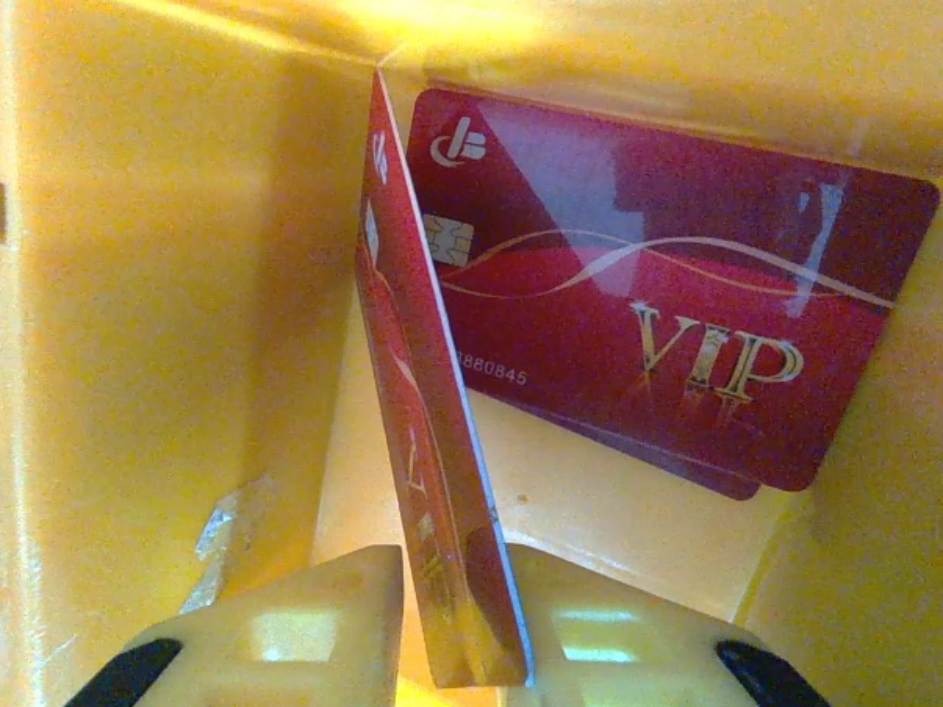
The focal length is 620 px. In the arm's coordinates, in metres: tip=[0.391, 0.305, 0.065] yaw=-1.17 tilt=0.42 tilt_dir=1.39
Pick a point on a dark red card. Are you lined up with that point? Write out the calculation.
Dark red card: at (677, 296)
Going straight down, the gripper lands at: (518, 463)
Gap right in the picture ≈ 0.030 m
Gap up in the picture ≈ 0.040 m
Picture right, in the arm's axes = (cos(yaw), sin(yaw)) = (cos(-1.17), sin(-1.17)) = (0.390, -0.921)
Picture up, in the arm's axes = (-sin(yaw), cos(yaw)) = (0.921, 0.390)
Move = gap right × picture right + gap up × picture up = 0.030 × (0.390, -0.921) + 0.040 × (0.921, 0.390) = (0.049, -0.012) m
New position = tip + move = (0.391, 0.305) + (0.049, -0.012) = (0.440, 0.293) m
Length of the move = √(0.049² + (-0.012)²) = 0.050 m
Lined up (within 0.02 m)? 0.050 ≥ 0.02, so no
